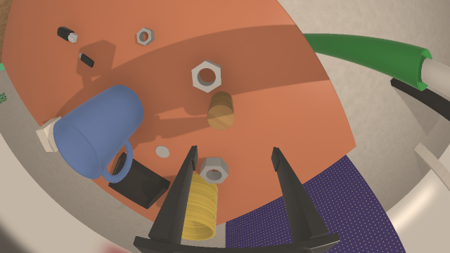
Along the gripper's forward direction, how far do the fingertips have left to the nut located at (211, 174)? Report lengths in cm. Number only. 7.4
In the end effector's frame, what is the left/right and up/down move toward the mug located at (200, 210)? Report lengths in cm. left 4.4; down 11.8
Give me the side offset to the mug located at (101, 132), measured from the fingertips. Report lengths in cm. left 12.9
